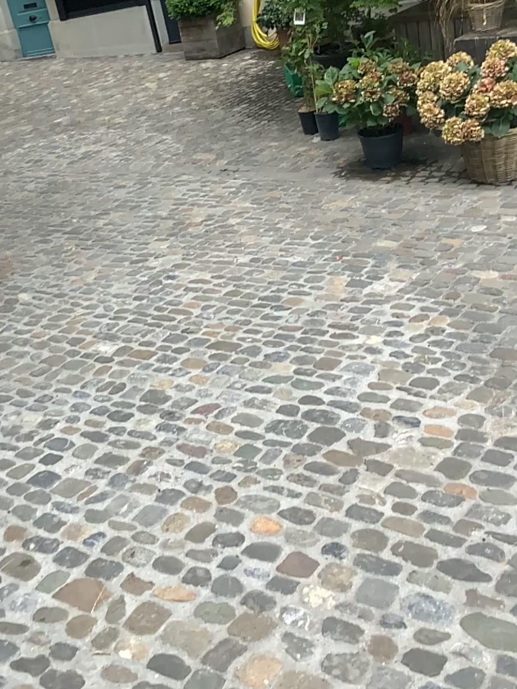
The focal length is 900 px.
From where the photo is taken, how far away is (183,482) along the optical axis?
9.23 ft

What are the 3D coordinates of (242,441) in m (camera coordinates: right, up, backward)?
(-0.05, -0.31, -2.97)

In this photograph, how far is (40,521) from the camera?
9.07ft

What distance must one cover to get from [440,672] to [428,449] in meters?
0.86

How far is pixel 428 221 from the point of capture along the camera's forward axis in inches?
180

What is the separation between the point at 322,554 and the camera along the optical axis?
241cm

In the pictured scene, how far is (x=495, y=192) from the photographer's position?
4862 millimetres

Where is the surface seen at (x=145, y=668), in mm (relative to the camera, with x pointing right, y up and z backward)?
(-262, -746, -2152)

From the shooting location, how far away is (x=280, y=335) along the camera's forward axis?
3.65 m

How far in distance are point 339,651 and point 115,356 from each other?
192cm

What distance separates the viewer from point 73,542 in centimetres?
264

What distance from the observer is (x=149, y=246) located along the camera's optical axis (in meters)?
4.94

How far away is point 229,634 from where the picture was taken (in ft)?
7.24

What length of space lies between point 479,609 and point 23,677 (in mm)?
1080

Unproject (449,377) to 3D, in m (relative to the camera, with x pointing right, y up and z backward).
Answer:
(0.66, -0.11, -3.14)
